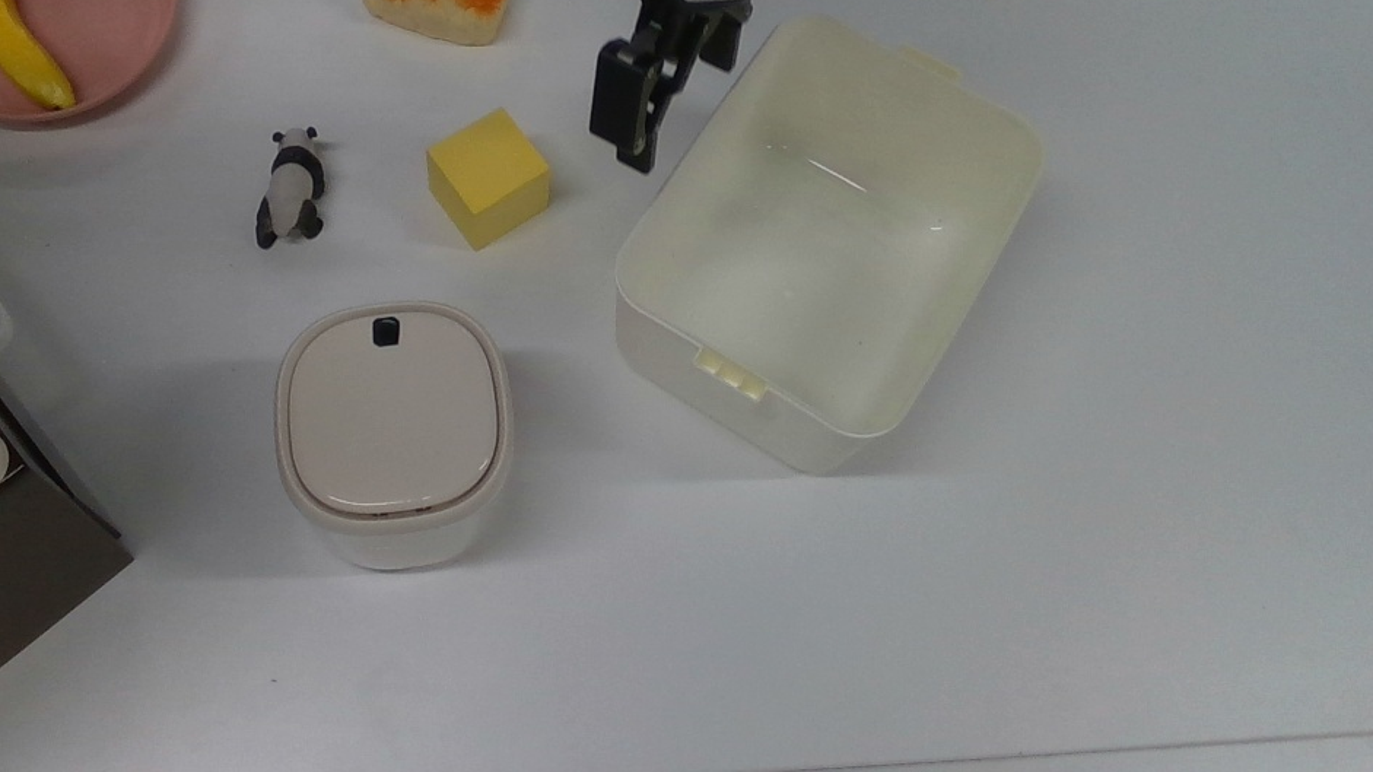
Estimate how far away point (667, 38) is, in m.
0.651
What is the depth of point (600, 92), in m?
0.659
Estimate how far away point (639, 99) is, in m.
0.653
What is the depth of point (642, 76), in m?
0.641
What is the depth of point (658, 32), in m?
0.652
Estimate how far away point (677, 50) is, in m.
0.670
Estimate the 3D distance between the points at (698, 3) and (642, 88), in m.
0.050
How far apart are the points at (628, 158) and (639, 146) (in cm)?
1.0
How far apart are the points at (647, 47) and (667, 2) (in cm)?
2.6
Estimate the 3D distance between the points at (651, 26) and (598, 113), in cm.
5.2
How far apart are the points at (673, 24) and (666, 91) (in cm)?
4.1
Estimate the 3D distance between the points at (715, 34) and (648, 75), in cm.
12.4
